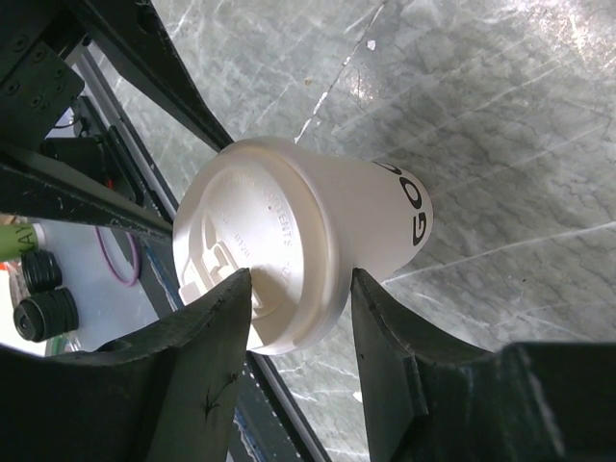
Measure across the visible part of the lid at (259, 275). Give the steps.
Real size ≈ 8.0 cm
Edge pixels: (211, 160), (290, 349)
Size in pixels = sqrt((290 - 211)^2 + (349 - 160)^2) = 205 px
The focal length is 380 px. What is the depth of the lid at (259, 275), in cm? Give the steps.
Distance = focal length * real size / size in pixels = 380 * 8.0 / 205 = 14.8 cm
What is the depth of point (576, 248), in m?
0.177
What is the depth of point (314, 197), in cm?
12.8
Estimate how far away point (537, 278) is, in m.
0.190
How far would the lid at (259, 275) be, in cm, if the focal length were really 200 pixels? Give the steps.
Distance = focal length * real size / size in pixels = 200 * 8.0 / 205 = 7.8 cm
